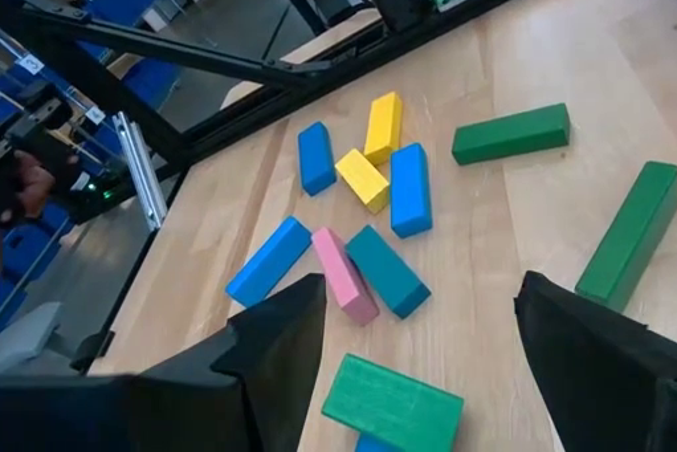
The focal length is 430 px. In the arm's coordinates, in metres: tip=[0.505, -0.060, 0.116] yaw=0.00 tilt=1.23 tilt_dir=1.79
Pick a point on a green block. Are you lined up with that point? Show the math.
Green block: pixel (629, 241)
Going straight down, the gripper lands at: (558, 433)
Offset right in the picture: about 0.057 m
Offset up in the picture: about 0.060 m
Picture right, in the arm's axes = (cos(yaw), sin(yaw)) = (cos(0.00), sin(0.00)) = (1.000, 0.000)
Picture up, in the arm's axes = (-sin(yaw), cos(yaw)) = (0.000, 1.000)
Move = offset right * picture right + offset up * picture up = 0.057 * (1.000, 0.000) + 0.060 * (0.000, 1.000) = (0.057, 0.060) m
Target = tip + move = (0.505, -0.060) + (0.057, 0.060) = (0.562, 0.000) m
Length of the move = sqrt(0.057^2 + 0.060^2) = 0.083 m
Lined up (within 0.02 m)? 0.083 >= 0.02, so no
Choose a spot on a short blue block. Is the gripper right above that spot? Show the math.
Short blue block: pixel (265, 271)
Going straight down, the gripper lands at: (558, 433)
Offset right in the picture: about -0.173 m
Offset up in the picture: about 0.141 m
Picture right, in the arm's axes = (cos(yaw), sin(yaw)) = (cos(0.00), sin(0.00)) = (1.000, 0.000)
Picture up, in the arm's axes = (-sin(yaw), cos(yaw)) = (0.000, 1.000)
Move = offset right * picture right + offset up * picture up = -0.173 * (1.000, 0.000) + 0.141 * (0.000, 1.000) = (-0.173, 0.141) m
Target = tip + move = (0.505, -0.060) + (-0.173, 0.141) = (0.332, 0.081) m
Length of the move = sqrt((-0.173)^2 + 0.141^2) = 0.223 m
Lined up (within 0.02 m)? 0.223 >= 0.02, so no
